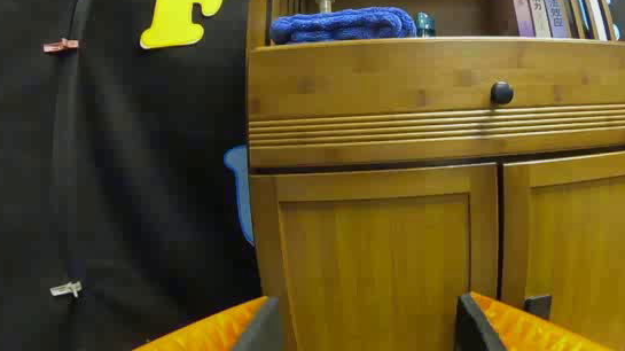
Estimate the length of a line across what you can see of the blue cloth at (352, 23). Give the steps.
True size ≈ 19.0 cm
Edges: (270, 28), (413, 21)
Size in the image = sqrt((413 - 270)^2 + (28 - 21)^2) = 143 px
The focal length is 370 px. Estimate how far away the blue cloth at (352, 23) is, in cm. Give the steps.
Depth = focal length * true size / size in the image = 370 * 19.0 / 143 = 49.2 cm
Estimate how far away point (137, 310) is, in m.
0.732
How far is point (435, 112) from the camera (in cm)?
39.5
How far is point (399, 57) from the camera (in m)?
0.403
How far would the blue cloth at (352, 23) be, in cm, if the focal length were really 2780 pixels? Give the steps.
Depth = focal length * true size / size in the image = 2780 * 19.0 / 143 = 369.4 cm
